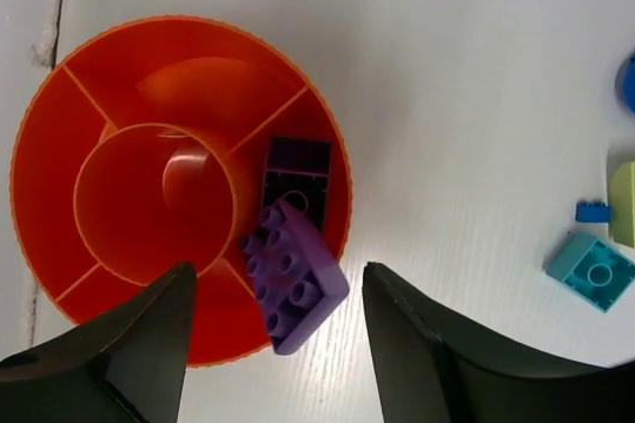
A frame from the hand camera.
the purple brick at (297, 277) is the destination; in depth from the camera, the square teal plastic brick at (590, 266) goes closer
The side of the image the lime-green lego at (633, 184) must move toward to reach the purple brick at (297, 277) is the left.
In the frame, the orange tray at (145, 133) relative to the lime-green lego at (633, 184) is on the left.
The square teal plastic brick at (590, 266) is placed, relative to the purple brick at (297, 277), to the right in this shot.
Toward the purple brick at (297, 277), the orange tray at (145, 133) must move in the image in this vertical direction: down.
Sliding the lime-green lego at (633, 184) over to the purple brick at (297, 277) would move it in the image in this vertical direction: down.
